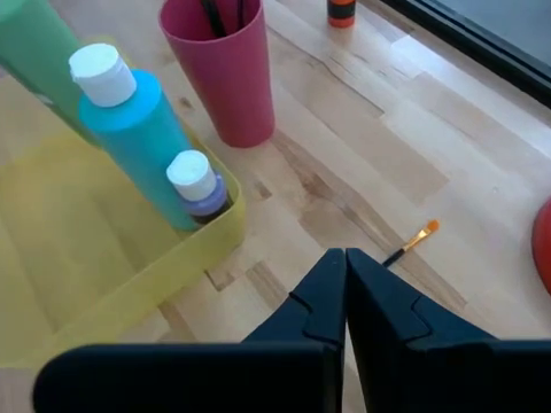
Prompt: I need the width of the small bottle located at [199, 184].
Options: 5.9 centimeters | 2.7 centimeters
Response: 2.7 centimeters

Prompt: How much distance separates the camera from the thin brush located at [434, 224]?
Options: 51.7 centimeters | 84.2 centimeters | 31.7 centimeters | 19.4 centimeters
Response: 31.7 centimeters

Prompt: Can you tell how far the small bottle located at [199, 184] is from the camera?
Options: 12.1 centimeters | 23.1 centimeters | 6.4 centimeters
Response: 23.1 centimeters

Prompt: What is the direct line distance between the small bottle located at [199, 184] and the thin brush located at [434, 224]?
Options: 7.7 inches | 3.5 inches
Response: 7.7 inches

